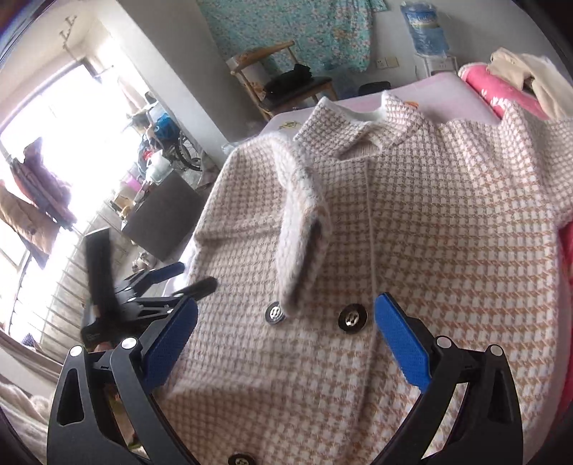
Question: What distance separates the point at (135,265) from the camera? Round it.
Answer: about 152cm

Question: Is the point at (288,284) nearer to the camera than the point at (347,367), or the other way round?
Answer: the point at (347,367)

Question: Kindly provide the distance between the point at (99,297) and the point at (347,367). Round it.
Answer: about 24cm

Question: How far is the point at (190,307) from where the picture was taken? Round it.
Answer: about 10cm

